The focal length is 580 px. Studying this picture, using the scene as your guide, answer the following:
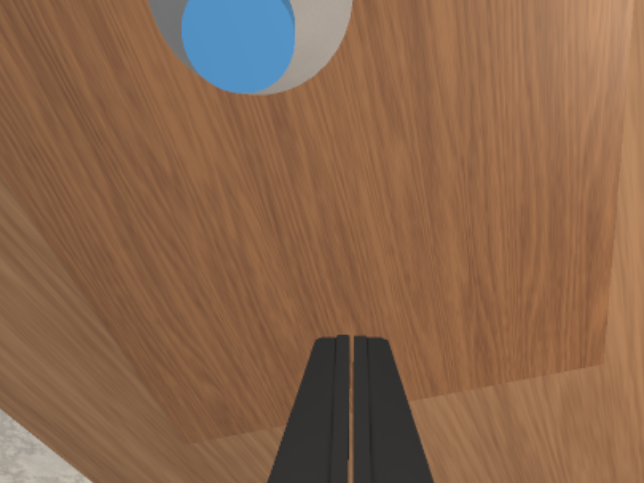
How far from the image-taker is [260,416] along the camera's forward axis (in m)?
0.50

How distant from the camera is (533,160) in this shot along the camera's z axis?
1.197 feet

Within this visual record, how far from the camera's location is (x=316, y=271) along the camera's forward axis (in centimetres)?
41.0

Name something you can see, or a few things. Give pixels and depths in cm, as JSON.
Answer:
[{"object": "bottle", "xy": [247, 2], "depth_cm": 15.6}]

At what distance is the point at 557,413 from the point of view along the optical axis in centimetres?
51.2

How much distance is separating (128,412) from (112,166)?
0.777 ft

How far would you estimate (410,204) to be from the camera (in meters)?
0.38

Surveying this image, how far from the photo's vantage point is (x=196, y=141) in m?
0.35

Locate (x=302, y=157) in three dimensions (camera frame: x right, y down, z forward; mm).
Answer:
(-12, -51, 360)

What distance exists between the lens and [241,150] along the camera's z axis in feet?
1.17

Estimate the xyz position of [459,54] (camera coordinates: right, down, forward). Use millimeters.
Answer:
(76, -102, 328)

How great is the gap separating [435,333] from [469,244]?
0.09 metres

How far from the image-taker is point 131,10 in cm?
31.1

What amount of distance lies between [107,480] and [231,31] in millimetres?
518
